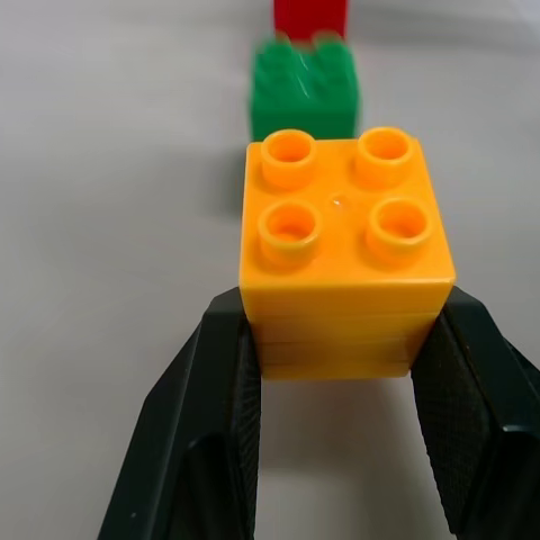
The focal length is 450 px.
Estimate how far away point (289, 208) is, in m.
0.074
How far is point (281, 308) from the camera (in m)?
0.074
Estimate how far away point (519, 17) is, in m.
0.231
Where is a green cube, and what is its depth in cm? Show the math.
Location: (305, 89)
Endpoints: (253, 90), (357, 87)
Span in pixels = √((357 - 253)² + (90 - 87)²) = 104 px
Physical span ≈ 3.0 cm
Depth = focal length · physical span / span in pixels = 450 · 3.0 / 104 = 13.0 cm
